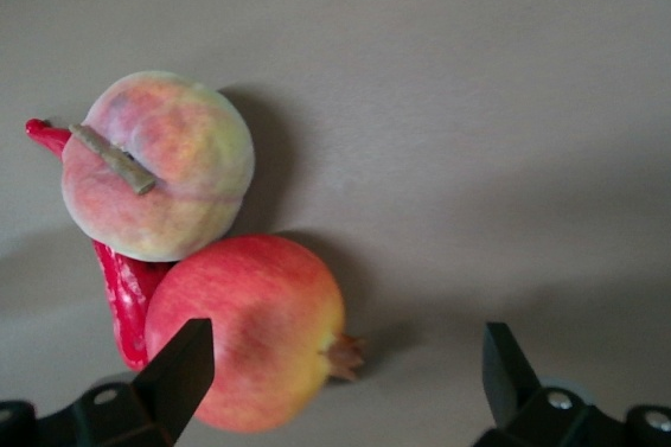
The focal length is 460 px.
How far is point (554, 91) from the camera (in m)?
0.202
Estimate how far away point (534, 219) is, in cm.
20.4
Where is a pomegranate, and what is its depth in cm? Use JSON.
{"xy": [248, 334], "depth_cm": 16.3}
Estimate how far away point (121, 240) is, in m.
0.180
